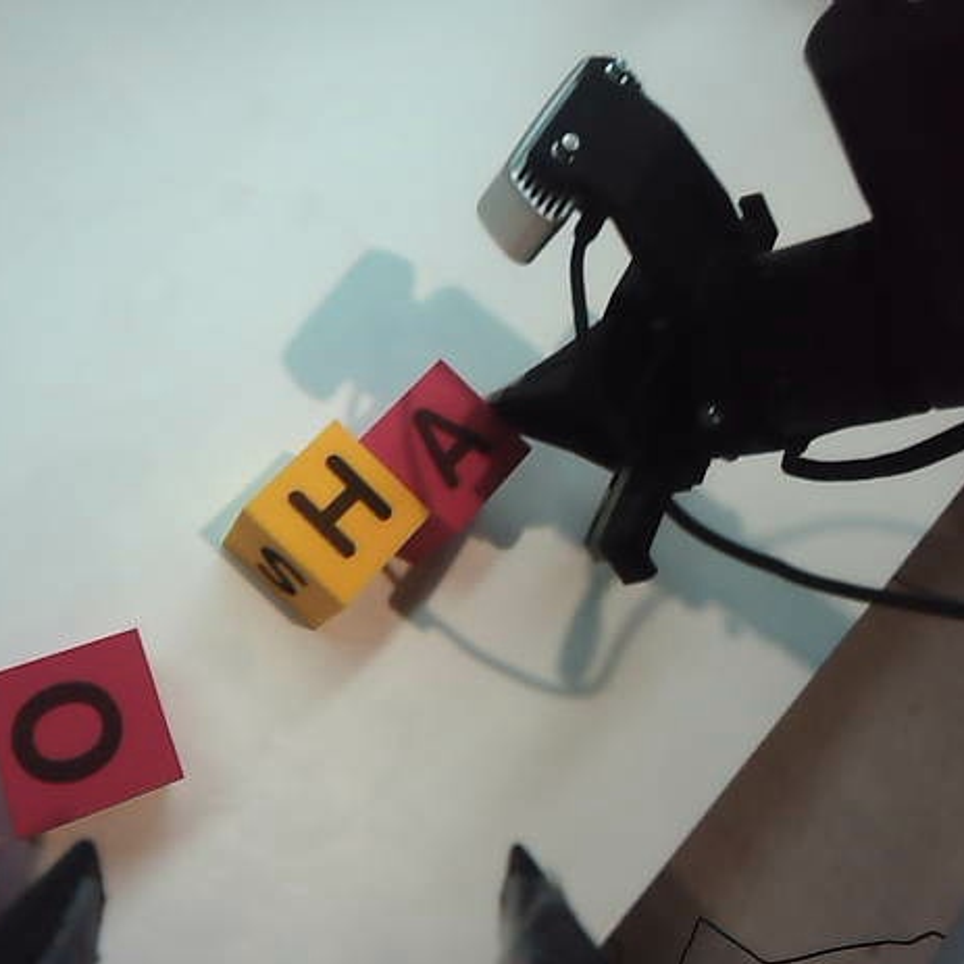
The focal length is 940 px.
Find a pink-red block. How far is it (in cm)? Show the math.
Position in the image: (442, 438)
Edges: (382, 417), (476, 511)
Size in the image = sqrt((476 - 382)**2 + (511 - 417)**2) = 133 px
Actual size ~ 5.0 cm
Distance from the camera = focal length * actual size / size in the image = 940 * 5.0 / 133 = 35.3 cm
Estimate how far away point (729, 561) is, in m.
0.444
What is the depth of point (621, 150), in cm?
27.3
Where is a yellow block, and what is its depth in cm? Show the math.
Position in the image: (325, 525)
Edges: (276, 477), (373, 574)
Size in the image = sqrt((373 - 276)**2 + (574 - 477)**2) = 137 px
Actual size ~ 4.8 cm
Distance from the camera = focal length * actual size / size in the image = 940 * 4.8 / 137 = 32.9 cm
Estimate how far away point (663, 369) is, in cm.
29.2
